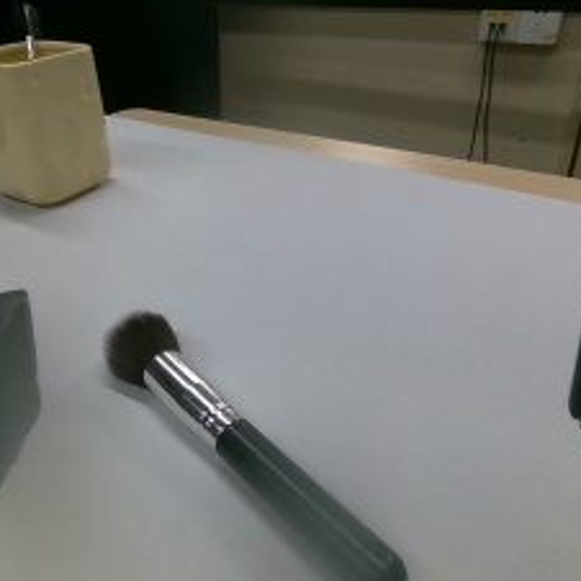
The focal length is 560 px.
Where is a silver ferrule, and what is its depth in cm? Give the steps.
Location: (204, 410)
Edges: (173, 412), (204, 382)
Apparent size = √((204 - 173)² + (412 - 382)²) = 43 px
Physical size ≈ 1.8 cm
Distance = focal length · physical size / apparent size = 560 · 1.8 / 43 = 23.4 cm
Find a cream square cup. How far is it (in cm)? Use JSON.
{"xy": [32, 101], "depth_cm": 39.1}
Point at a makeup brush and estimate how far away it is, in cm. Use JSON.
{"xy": [147, 363], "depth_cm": 24.2}
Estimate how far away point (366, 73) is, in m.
1.549
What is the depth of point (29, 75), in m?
0.384
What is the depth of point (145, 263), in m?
0.353
